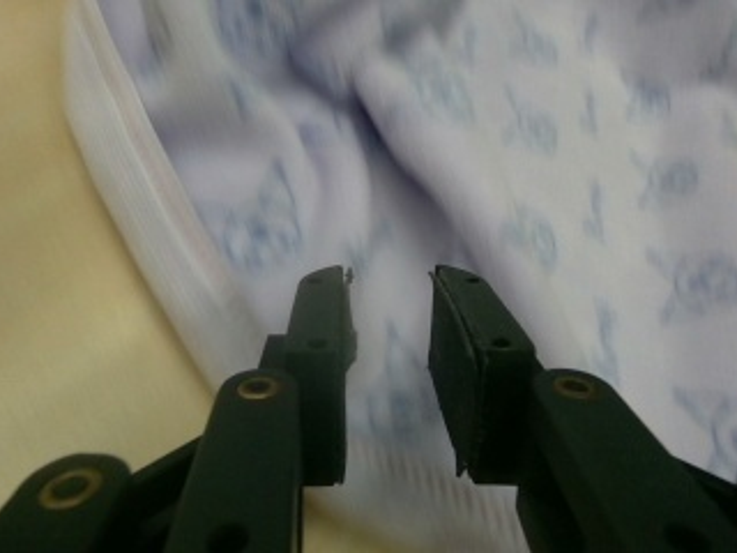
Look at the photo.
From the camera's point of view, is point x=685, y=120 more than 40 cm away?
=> No.
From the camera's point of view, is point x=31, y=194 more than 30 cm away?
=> No.
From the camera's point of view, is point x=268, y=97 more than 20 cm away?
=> No.
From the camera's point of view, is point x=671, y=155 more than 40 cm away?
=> No.
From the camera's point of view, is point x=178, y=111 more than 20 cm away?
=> No.
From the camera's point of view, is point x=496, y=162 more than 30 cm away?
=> No.
